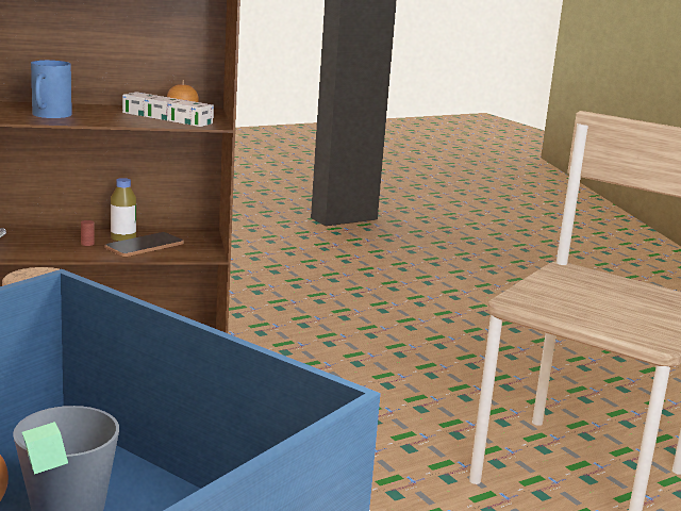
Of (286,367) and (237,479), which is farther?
(286,367)

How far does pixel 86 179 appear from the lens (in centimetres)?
218.0

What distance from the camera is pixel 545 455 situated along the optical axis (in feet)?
8.335

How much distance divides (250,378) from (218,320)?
4.632 ft

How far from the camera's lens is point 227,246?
2.093 meters

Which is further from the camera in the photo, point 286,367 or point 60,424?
point 60,424

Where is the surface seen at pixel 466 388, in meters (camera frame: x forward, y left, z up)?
(2.873, -0.363, -0.382)

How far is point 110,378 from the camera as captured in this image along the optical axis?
39.77 inches

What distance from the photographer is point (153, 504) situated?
3.063 feet

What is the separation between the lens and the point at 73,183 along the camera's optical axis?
2178mm

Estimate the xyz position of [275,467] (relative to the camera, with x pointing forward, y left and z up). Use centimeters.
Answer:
(71.5, 4.7, -15.2)

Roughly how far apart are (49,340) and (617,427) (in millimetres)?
2020

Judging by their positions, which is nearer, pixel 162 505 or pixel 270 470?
pixel 270 470

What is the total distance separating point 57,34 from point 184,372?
1.338 m

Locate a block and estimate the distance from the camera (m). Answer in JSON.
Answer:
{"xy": [45, 447], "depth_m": 0.818}

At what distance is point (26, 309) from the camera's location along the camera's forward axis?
995 mm

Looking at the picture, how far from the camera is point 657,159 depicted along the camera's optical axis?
235.4cm

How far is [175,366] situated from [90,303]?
12.3 centimetres

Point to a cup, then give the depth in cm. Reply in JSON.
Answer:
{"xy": [81, 470], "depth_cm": 86.2}
